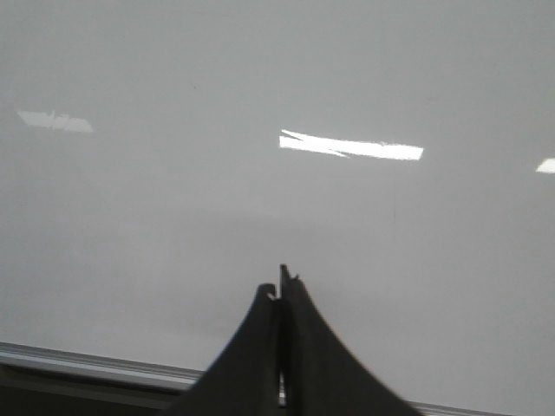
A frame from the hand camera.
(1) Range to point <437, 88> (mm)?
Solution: 339 mm.
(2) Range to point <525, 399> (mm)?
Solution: 325 mm.
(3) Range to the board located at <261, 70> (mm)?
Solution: 351 mm.
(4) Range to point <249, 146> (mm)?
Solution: 350 mm.
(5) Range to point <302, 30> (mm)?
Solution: 348 mm.
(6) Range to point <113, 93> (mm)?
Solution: 362 mm.
